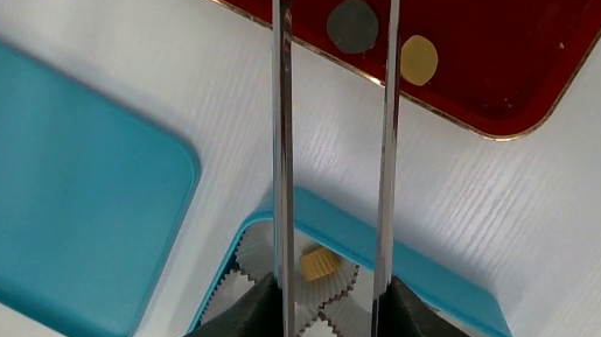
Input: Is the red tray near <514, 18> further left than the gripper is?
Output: No.
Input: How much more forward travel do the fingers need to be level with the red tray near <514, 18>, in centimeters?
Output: 16.9
